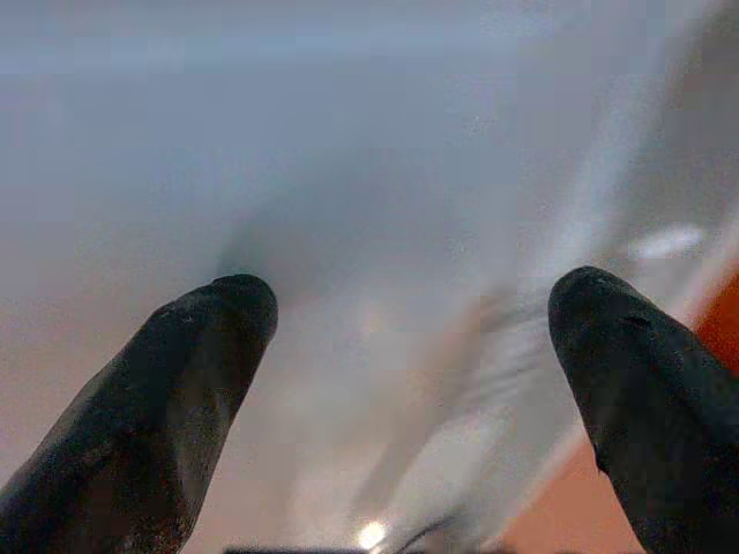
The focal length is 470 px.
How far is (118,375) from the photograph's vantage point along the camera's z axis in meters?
0.063

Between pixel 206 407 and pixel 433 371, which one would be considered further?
pixel 433 371

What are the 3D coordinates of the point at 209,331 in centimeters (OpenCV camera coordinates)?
(-2.7, 0.9, 7.3)

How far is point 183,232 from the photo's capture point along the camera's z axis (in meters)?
0.091

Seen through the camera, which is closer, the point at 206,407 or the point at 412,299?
the point at 206,407

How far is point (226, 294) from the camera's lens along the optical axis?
0.083 metres

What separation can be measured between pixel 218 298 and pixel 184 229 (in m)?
0.019

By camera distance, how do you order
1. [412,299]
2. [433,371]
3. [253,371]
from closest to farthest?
[253,371]
[412,299]
[433,371]

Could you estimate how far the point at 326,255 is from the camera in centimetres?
10.3

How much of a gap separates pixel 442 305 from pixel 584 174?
46 mm

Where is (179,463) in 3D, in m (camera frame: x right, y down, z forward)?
(-0.027, 0.026, 0.064)

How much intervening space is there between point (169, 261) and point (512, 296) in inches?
3.38

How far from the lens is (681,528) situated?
0.062 meters

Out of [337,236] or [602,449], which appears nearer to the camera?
[602,449]

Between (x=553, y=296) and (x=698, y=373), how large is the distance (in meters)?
0.040

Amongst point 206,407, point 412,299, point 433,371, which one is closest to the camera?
point 206,407

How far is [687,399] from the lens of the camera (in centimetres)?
6.0

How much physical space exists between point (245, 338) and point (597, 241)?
0.296 ft

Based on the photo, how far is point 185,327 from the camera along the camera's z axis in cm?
7.1

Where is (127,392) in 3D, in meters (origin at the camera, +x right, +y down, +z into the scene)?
(-0.033, 0.016, 0.061)

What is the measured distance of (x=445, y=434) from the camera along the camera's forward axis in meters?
0.171

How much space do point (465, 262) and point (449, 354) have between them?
35mm

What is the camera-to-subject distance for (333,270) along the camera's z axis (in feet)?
0.349
